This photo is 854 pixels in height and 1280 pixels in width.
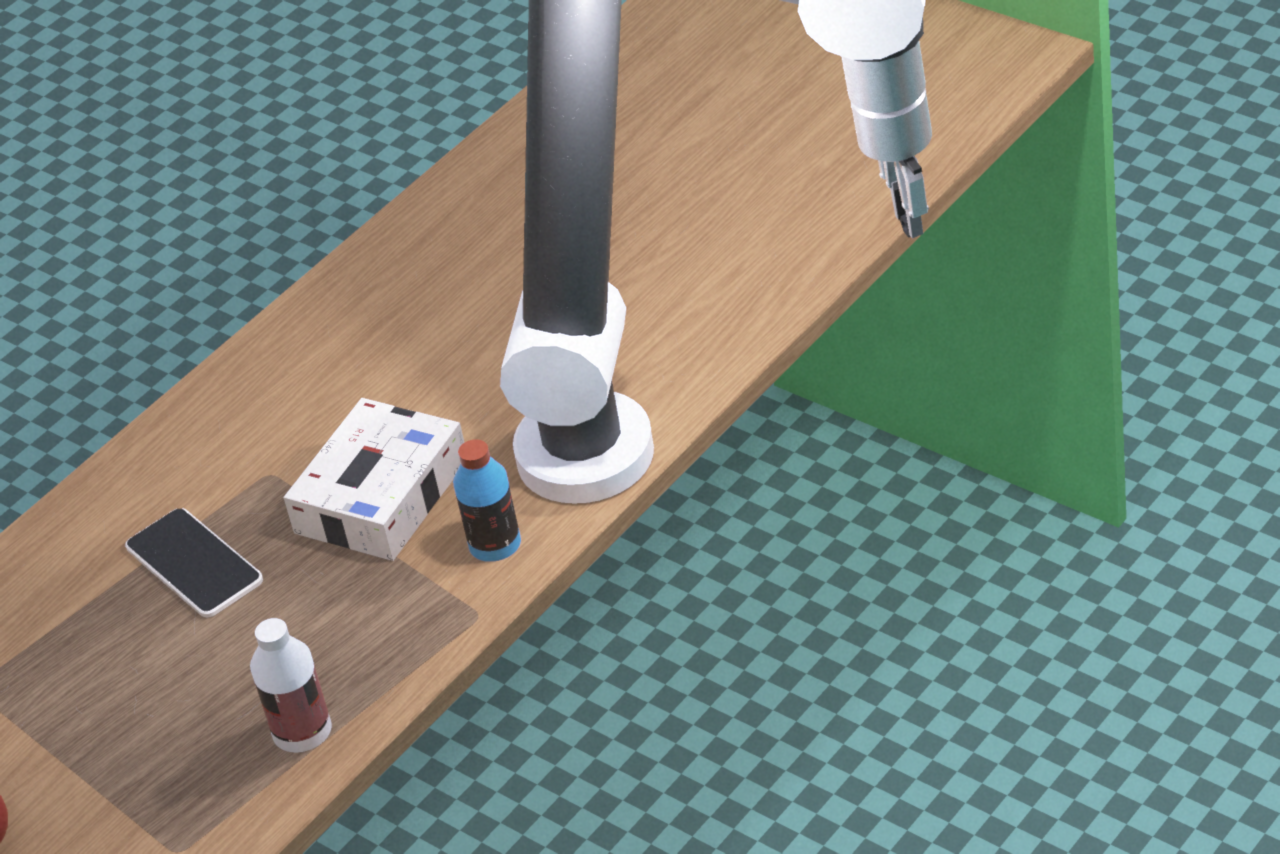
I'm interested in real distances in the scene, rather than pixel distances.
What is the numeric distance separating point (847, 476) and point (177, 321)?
3.694 feet

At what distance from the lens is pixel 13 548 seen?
10.441ft

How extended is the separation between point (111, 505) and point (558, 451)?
0.488m

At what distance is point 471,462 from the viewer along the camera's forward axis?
299.6 cm

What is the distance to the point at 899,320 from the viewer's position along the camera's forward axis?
4133 millimetres

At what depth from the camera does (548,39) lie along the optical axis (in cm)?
275.4

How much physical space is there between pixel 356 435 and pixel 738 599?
1062 mm

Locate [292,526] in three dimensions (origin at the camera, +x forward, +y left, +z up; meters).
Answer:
(3.134, 0.358, -0.102)

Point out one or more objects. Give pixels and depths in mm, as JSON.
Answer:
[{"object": "bottle", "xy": [289, 689], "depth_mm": 2858}]

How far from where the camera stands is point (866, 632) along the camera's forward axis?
4.029 metres

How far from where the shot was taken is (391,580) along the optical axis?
3072mm

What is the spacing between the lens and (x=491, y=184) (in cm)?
353.2

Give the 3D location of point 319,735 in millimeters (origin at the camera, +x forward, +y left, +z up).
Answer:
(2914, 307, -295)

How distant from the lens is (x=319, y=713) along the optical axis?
9.520 feet

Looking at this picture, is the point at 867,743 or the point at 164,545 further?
the point at 867,743

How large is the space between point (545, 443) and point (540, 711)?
0.949 meters

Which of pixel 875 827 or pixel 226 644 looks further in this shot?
pixel 875 827

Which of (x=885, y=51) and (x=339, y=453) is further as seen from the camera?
(x=339, y=453)
